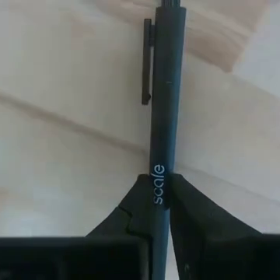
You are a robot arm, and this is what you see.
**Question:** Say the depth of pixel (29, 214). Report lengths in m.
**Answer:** 0.122 m

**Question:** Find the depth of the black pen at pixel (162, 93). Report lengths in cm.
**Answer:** 8.9 cm

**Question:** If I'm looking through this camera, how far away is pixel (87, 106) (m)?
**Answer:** 0.104 m

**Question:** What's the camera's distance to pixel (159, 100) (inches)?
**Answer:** 3.6 in

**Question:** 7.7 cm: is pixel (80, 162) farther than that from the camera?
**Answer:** yes

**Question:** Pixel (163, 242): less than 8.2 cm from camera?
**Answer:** no

